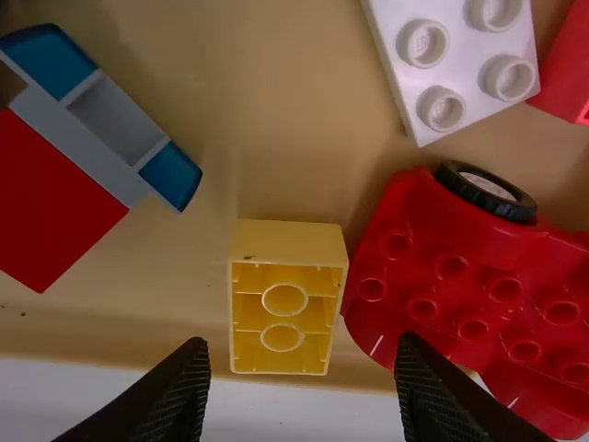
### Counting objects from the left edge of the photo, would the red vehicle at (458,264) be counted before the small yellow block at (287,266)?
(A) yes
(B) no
B

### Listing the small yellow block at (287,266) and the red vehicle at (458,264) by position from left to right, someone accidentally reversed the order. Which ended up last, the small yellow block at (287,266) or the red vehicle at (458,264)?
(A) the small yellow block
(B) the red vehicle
A

